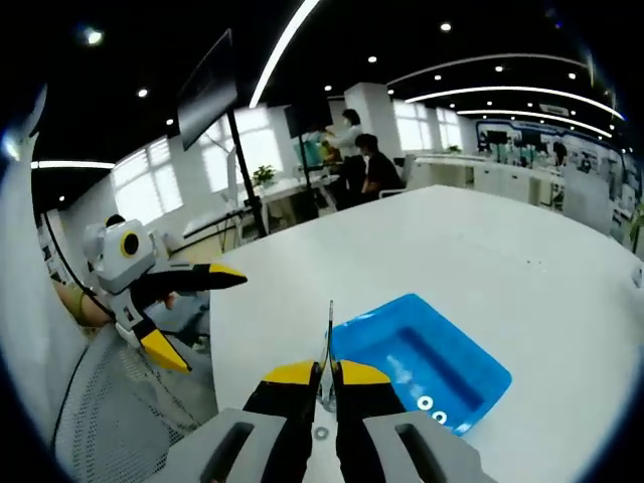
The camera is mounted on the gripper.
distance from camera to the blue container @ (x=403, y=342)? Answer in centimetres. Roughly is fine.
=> 24cm
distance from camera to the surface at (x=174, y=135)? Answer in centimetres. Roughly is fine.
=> 286cm
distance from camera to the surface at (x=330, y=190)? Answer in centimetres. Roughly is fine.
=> 231cm
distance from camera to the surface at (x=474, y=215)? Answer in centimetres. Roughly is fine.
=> 55cm
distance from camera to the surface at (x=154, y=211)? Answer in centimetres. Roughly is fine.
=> 318cm
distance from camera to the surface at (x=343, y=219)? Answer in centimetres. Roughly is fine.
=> 73cm
